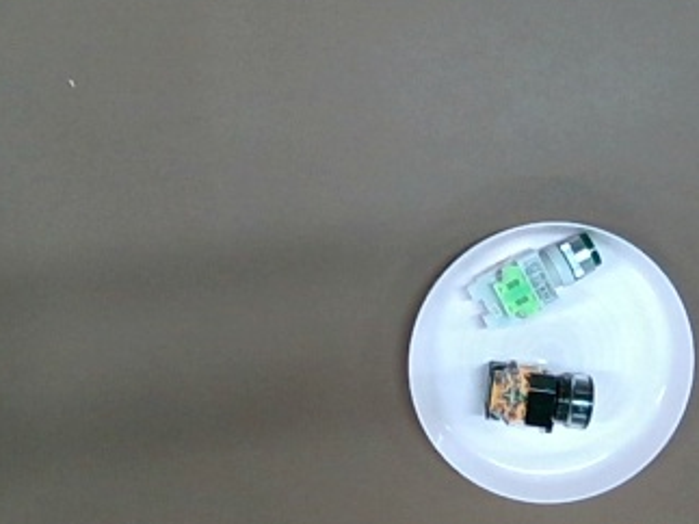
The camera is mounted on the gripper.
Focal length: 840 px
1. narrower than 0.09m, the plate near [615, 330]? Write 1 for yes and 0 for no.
0
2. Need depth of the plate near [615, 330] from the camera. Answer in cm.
Approximately 55.0cm
